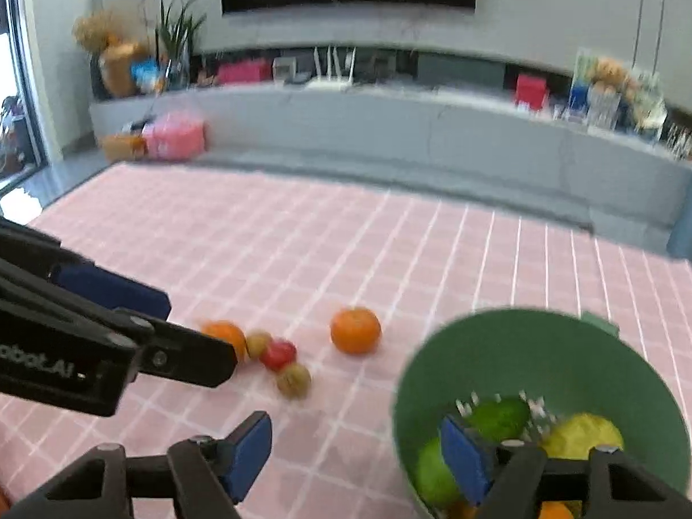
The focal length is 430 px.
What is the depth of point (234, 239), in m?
0.521
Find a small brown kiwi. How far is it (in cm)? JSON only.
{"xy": [293, 382], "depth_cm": 32.6}
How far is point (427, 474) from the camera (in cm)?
20.0
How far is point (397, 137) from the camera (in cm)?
167.4
